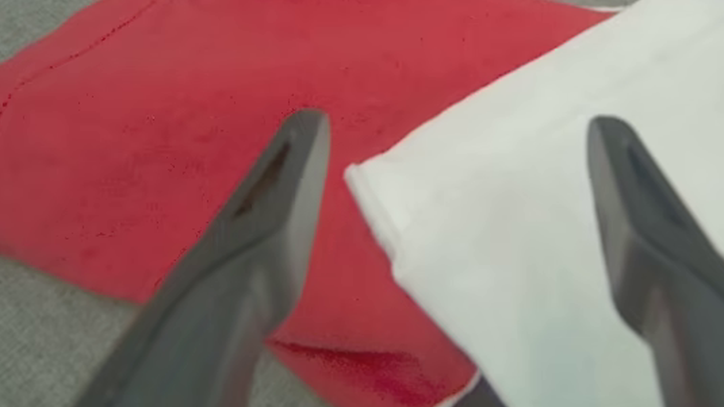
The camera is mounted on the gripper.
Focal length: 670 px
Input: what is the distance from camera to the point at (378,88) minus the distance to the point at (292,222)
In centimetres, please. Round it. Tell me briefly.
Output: 8cm behind.
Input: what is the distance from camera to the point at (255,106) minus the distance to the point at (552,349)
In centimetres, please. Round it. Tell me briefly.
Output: 3cm behind.
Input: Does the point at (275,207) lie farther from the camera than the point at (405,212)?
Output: no
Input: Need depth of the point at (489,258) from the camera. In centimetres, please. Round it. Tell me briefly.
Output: About 14cm from the camera.
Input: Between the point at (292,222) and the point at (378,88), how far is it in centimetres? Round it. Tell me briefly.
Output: Approximately 9cm.
